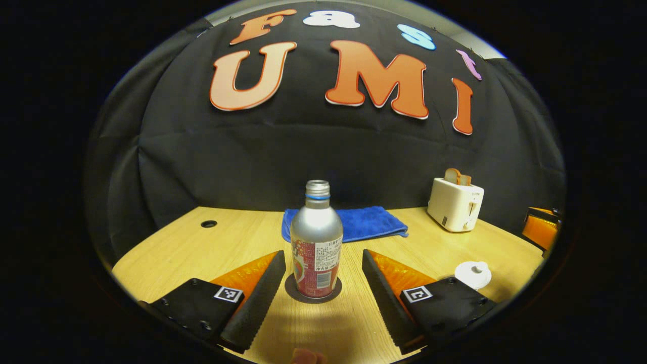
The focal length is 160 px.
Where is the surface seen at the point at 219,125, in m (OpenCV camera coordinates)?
(-0.305, -0.199, 0.378)

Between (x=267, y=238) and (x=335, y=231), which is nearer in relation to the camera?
(x=335, y=231)

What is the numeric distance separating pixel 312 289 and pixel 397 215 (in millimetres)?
448

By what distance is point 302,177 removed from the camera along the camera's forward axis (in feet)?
1.544

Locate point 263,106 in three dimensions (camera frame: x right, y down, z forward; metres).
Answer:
(-0.163, -0.242, 0.378)

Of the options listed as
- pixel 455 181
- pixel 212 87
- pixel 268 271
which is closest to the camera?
pixel 268 271

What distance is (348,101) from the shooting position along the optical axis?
1.299 ft

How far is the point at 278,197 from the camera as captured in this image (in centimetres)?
48.9

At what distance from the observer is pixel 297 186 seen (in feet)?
1.576

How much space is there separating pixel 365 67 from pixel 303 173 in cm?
42.3

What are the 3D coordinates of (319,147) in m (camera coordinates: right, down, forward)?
(-0.009, -0.117, 0.445)

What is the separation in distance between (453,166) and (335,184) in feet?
1.734

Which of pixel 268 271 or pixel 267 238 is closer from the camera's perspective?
pixel 268 271

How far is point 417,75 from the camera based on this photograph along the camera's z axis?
0.362 metres

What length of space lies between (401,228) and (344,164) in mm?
265

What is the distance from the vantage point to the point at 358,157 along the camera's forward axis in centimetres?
46.7

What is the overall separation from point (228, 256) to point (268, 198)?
0.251m

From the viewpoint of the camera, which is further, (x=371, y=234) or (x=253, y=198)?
(x=253, y=198)

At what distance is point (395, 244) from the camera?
0.340m

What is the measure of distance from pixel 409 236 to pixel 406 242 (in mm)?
39

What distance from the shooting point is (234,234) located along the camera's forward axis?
354mm

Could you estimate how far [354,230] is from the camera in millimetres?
388

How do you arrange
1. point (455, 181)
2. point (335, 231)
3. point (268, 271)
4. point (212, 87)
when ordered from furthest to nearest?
point (455, 181) → point (212, 87) → point (335, 231) → point (268, 271)
